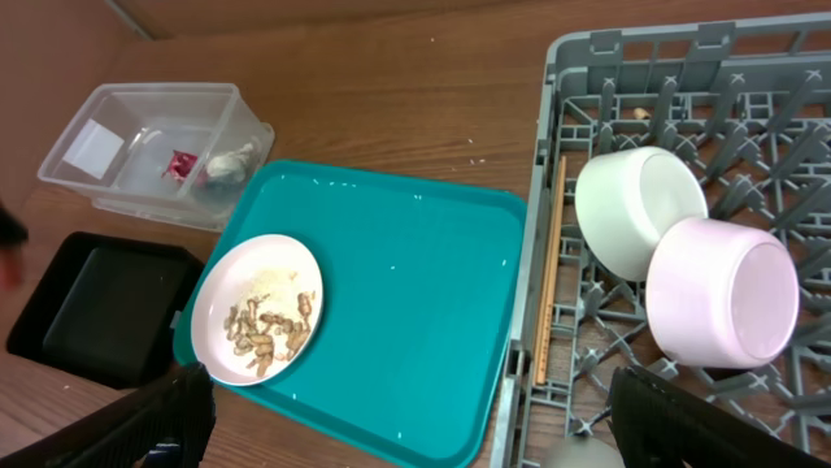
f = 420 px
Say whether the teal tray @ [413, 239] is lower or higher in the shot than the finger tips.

higher

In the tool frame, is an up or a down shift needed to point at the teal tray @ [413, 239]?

down

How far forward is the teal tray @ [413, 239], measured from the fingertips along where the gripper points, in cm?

38.4 centimetres

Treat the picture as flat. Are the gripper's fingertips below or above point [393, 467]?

above

